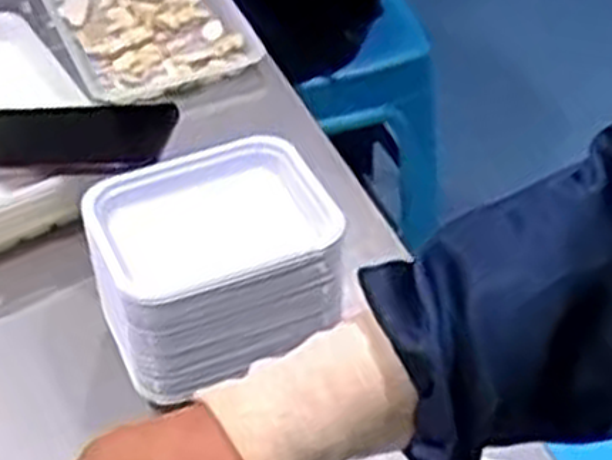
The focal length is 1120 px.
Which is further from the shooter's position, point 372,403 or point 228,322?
point 228,322

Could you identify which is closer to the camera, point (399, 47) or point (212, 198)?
point (212, 198)

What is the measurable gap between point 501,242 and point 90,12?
0.735 metres

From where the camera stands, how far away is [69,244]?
85.9cm

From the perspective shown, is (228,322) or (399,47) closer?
(228,322)

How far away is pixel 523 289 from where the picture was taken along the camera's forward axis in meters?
0.432

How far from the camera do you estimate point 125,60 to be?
1029 millimetres

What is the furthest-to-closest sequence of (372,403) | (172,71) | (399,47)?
(399,47)
(172,71)
(372,403)

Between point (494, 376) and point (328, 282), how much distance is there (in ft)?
0.990

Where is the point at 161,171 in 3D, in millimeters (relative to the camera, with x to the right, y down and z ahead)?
(-97, -39, 749)

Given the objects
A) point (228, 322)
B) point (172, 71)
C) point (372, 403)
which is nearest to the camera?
point (372, 403)

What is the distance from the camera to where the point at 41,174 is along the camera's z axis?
32.67 inches

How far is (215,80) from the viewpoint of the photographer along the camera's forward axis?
3.332 feet

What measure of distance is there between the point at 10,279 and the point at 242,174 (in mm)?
208

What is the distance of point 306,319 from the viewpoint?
28.90 inches

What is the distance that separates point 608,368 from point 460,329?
0.065 meters

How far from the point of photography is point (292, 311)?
723mm

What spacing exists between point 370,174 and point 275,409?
5.260 ft

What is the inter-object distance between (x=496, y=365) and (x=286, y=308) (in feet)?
0.989

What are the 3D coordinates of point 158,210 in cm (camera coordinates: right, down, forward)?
(-9.7, -1.3, 73.7)

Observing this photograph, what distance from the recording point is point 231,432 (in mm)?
422

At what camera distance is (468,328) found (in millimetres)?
429

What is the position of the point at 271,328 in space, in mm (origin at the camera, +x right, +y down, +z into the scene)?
(-23, 63, 721)
